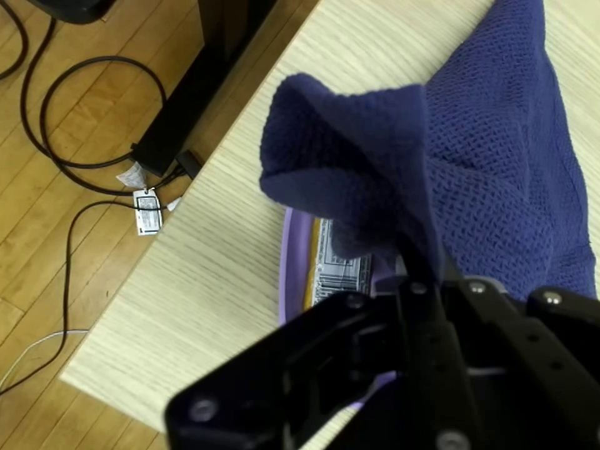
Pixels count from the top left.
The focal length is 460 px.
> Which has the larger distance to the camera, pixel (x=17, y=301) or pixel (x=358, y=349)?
Pixel (x=17, y=301) is farther.
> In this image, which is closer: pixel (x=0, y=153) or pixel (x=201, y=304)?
The closer one is pixel (x=201, y=304).
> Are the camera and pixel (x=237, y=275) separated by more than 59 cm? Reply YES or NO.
NO
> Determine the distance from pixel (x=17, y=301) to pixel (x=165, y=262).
Looks like 82.7 cm.
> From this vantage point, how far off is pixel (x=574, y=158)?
32.8 cm from the camera.
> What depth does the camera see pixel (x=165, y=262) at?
The depth is 29.3 cm.
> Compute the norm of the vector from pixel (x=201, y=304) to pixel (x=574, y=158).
~28.9 cm
